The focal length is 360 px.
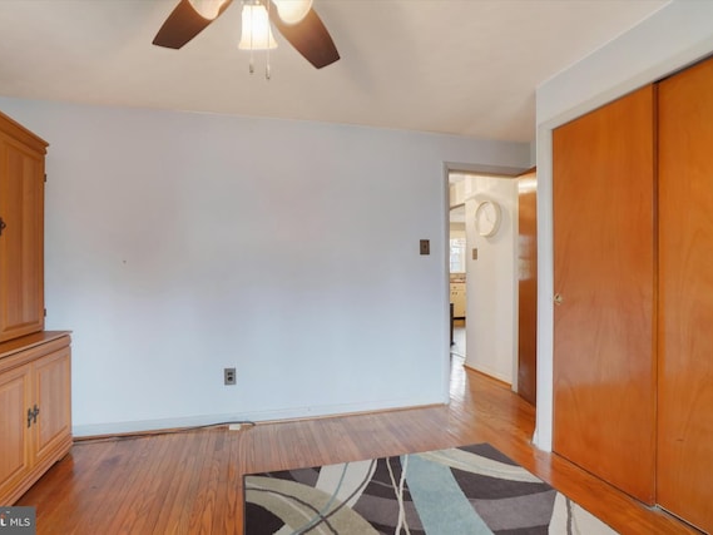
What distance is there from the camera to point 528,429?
2.51 m

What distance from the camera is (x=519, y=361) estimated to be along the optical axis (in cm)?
321

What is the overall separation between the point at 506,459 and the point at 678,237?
1.44 meters

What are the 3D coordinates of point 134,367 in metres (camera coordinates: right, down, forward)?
(-1.50, 0.68, 2.40)

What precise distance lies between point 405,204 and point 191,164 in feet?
5.31

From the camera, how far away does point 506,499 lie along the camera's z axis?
172 cm

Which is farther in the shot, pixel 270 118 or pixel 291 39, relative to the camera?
pixel 270 118

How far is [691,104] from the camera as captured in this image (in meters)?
1.55

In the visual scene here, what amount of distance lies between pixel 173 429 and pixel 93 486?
64cm

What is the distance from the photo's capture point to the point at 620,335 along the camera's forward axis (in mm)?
1808

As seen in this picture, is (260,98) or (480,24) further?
(260,98)

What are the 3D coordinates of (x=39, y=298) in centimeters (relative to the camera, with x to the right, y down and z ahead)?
(-189, 19, 211)

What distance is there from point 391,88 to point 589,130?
1.14 meters

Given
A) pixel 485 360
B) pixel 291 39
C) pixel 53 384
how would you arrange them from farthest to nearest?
1. pixel 485 360
2. pixel 53 384
3. pixel 291 39

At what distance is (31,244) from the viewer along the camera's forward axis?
6.68ft

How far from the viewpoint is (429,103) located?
2454 mm

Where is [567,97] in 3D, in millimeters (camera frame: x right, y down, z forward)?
(1191, -966, 2067)

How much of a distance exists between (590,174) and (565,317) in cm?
80

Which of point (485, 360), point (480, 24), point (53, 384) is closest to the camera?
point (480, 24)

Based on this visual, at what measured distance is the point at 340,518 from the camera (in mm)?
1590

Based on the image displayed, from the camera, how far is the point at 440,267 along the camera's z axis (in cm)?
298

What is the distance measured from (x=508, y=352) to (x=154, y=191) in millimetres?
3306
